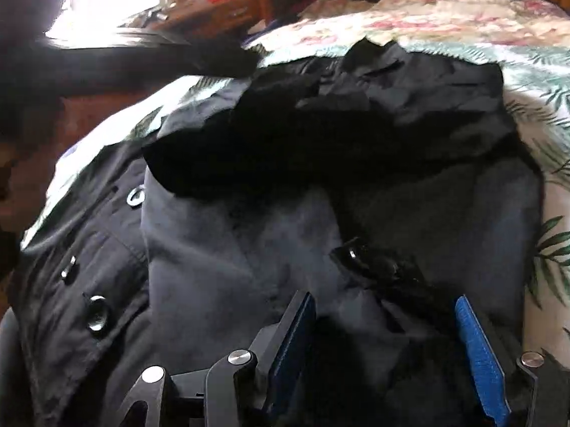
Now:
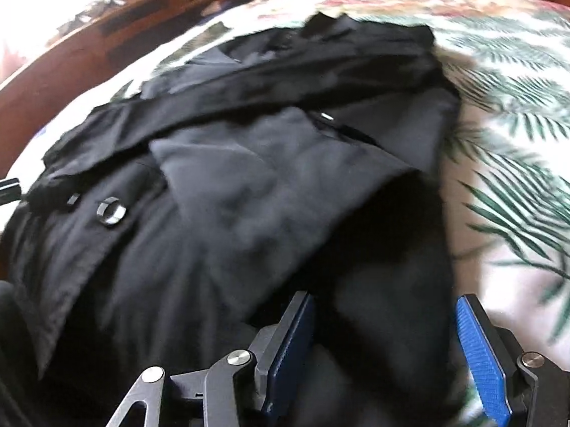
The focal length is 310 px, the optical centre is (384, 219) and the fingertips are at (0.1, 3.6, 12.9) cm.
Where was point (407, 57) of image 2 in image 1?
[473, 114]
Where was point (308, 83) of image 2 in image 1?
[345, 143]
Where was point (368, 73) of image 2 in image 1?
[421, 135]
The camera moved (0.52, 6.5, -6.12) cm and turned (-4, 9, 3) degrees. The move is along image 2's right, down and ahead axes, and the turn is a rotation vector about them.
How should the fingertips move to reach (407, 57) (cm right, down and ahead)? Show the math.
In image 1: (473, 114)
Lens distortion: too large to triangulate
Depth ≈ 27.5 cm
Right of the camera ≈ 2.2 cm
Down from the camera ≈ -15.9 cm
Offset = (right, down, depth) − fingertips = (2.2, -15.9, 27.5) − (0.1, 3.6, 12.9) = (2.1, -19.5, 14.6) cm
Between the fingers? no
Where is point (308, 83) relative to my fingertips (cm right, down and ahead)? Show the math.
In image 1: (345, 143)
Lens distortion: too large to triangulate
Depth ≈ 24.9 cm
Right of the camera ≈ -6.7 cm
Down from the camera ≈ -12.0 cm
Offset = (right, down, depth) − fingertips = (-6.7, -12.0, 24.9) − (0.1, 3.6, 12.9) = (-6.8, -15.6, 12.0) cm
Between the fingers? no
